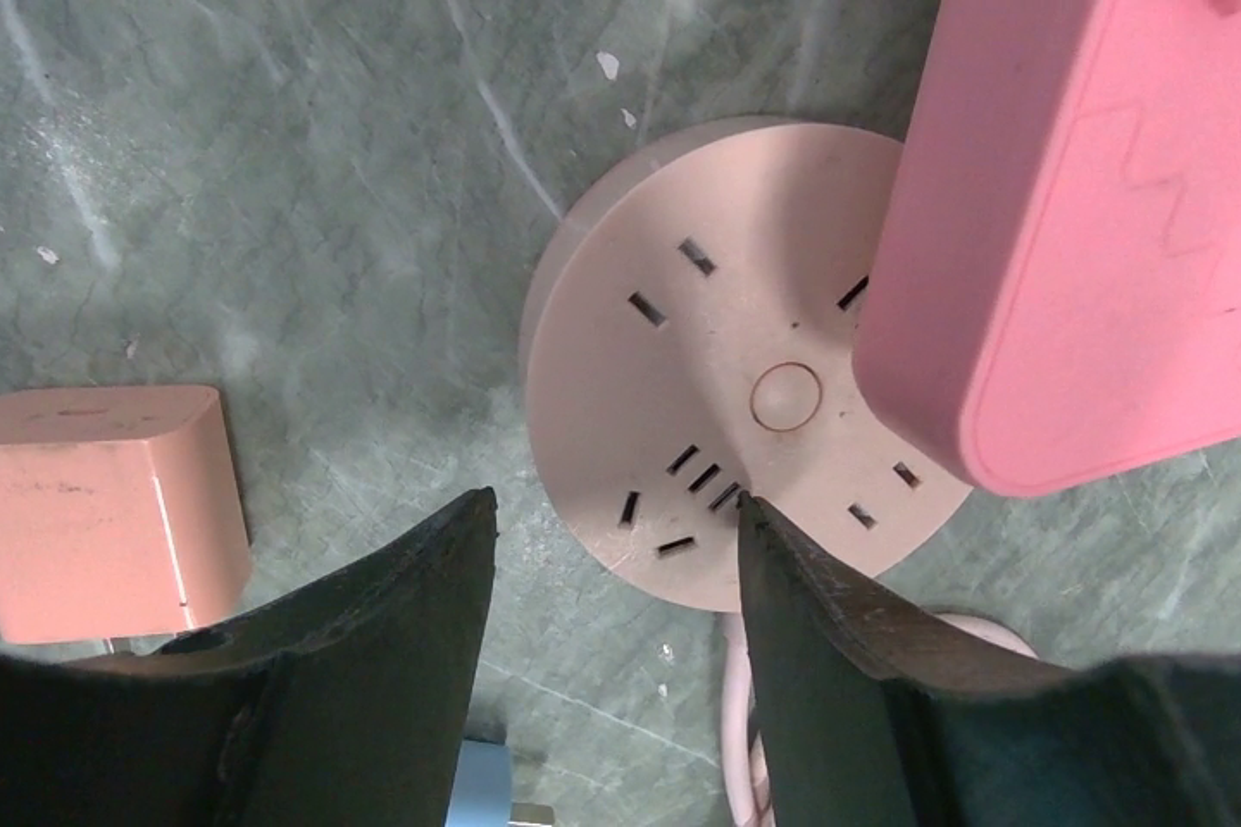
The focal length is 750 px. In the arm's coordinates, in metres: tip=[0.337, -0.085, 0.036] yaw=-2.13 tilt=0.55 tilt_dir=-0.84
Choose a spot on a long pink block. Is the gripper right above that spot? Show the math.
Long pink block: at (87, 478)
Going straight down, the gripper lands at: (615, 505)
Offset right in the image ≈ -0.093 m
Offset up in the image ≈ 0.014 m
Image right, in the arm's axes = (cos(yaw), sin(yaw)) = (cos(-2.13), sin(-2.13)) = (-0.531, -0.848)
Image up, in the arm's axes = (-sin(yaw), cos(yaw)) = (0.848, -0.531)
Move = offset right × image right + offset up × image up = -0.093 × (-0.531, -0.848) + 0.014 × (0.848, -0.531) = (0.061, 0.071) m
New position = tip + move = (0.337, -0.085) + (0.061, 0.071) = (0.398, -0.014) m
Length of the move = √(0.061² + 0.071²) = 0.094 m
Lined up (within 0.02 m)? 0.094 ≥ 0.02, so no
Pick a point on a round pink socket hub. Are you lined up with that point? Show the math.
Round pink socket hub: at (695, 405)
Going straight down, the gripper lands at: (615, 505)
Offset right in the image ≈ 0.015 m
Offset up in the image ≈ 0.022 m
Image right, in the arm's axes = (cos(yaw), sin(yaw)) = (cos(-2.13), sin(-2.13)) = (-0.531, -0.848)
Image up, in the arm's axes = (-sin(yaw), cos(yaw)) = (0.848, -0.531)
Move = offset right × image right + offset up × image up = 0.015 × (-0.531, -0.848) + 0.022 × (0.848, -0.531) = (0.011, -0.024) m
New position = tip + move = (0.337, -0.085) + (0.011, -0.024) = (0.348, -0.109) m
Length of the move = √(0.011² + (-0.024)²) = 0.026 m
Lined up (within 0.02 m)? 0.026 ≥ 0.02, so no
